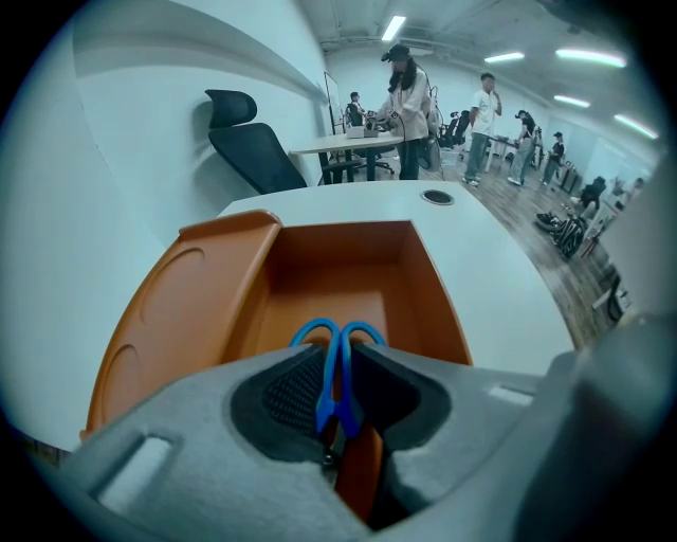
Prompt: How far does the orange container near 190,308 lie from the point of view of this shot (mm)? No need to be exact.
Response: 83

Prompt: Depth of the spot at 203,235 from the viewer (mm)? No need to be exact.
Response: 138

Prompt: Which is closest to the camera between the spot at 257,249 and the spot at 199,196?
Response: spot at 257,249

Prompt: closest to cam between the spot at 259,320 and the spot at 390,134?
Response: spot at 259,320

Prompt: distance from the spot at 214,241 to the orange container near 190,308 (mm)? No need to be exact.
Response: 71

